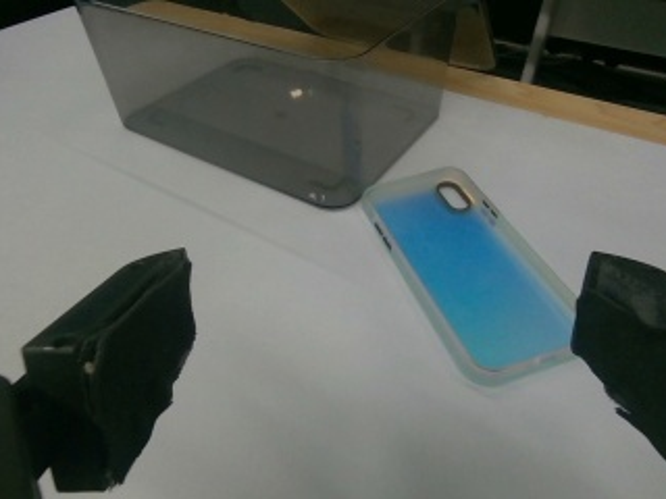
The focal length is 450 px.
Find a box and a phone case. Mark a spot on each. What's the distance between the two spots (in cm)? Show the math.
Box: at (284, 88), depth ≈ 24.7 cm
Phone case: at (494, 298), depth ≈ 23.9 cm
Offset across the image ≈ 16.0 cm
Depth offset = 24.7 − 23.9 = 0.8 cm
Distance = √(offset across the image² + depth offset²) = √(16.0² + 0.8²) = 16.0 cm
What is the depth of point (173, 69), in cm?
28.9
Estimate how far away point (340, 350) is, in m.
0.219
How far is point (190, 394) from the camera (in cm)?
20.4
